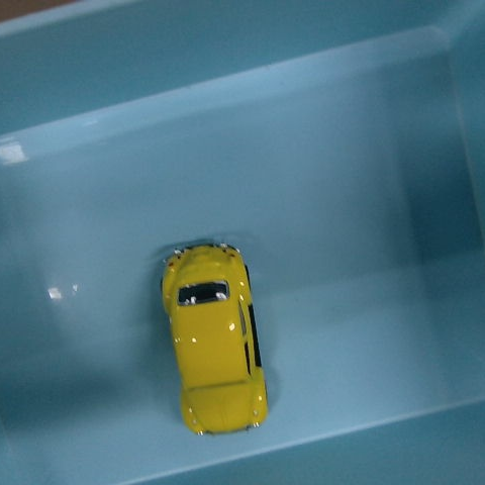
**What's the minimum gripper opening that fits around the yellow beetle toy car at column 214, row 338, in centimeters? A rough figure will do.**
It's about 4 cm across.

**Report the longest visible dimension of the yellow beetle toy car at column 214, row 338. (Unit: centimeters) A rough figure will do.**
Somewhere around 10 cm.

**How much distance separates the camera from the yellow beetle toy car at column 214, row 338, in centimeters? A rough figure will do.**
23 cm or so.

